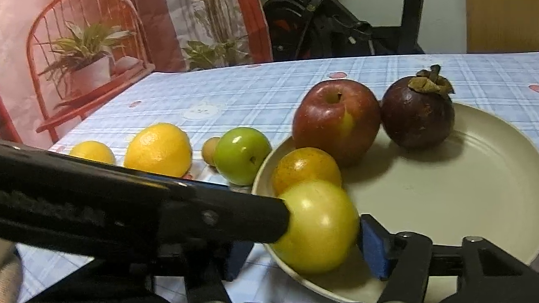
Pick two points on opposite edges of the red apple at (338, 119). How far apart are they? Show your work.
Actual size ≈ 5.8 cm
Opposite edges: (300, 103), (376, 135)
Size in pixels = √((376 - 300)² + (135 - 103)²) = 82 px
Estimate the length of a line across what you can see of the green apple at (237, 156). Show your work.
Actual size ≈ 4.4 cm
Opposite edges: (225, 178), (254, 129)
Size in pixels = √((254 - 225)² + (178 - 129)²) = 57 px
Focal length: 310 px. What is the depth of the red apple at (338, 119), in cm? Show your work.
Distance = focal length × actual size / size in pixels = 310 × 5.8 / 82 = 21.9 cm
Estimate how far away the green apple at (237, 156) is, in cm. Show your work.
Distance = focal length × actual size / size in pixels = 310 × 4.4 / 57 = 23.9 cm
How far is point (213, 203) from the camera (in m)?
0.10
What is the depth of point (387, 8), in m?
1.20
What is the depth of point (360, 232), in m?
0.13
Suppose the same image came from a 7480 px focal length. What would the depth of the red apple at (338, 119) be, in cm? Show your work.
Distance = focal length × actual size / size in pixels = 7480 × 5.8 / 82 = 529.1 cm
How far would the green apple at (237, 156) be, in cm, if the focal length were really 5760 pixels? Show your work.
Distance = focal length × actual size / size in pixels = 5760 × 4.4 / 57 = 444.6 cm
